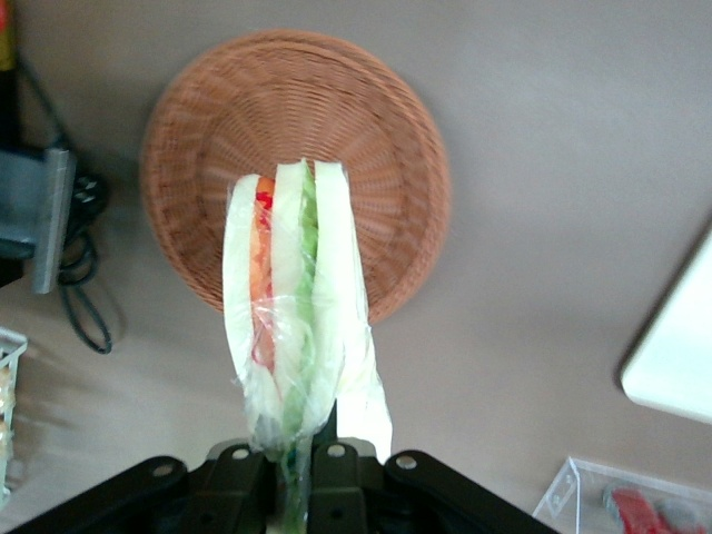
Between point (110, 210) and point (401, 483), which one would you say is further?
point (110, 210)

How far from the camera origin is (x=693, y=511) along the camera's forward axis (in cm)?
59.4

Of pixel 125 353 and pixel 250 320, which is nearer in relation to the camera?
pixel 250 320

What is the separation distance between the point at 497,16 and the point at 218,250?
0.361m

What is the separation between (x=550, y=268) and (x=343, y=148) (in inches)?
10.27

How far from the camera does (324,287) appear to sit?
12.8cm

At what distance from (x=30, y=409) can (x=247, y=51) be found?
1.909 ft

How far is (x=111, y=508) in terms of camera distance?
3.63 inches

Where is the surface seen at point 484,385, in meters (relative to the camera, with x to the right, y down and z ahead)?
(0.157, 0.142, 0.541)

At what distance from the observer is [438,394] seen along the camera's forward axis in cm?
55.0

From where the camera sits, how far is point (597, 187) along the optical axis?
0.440m

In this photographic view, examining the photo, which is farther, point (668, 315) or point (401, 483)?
point (668, 315)

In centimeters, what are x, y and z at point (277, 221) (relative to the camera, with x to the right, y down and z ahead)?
(-2.6, -1.6, 13.9)

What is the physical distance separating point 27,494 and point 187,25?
72.8cm

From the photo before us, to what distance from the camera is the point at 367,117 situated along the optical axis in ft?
1.364

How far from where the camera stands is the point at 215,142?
0.436 m

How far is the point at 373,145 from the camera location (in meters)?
0.425
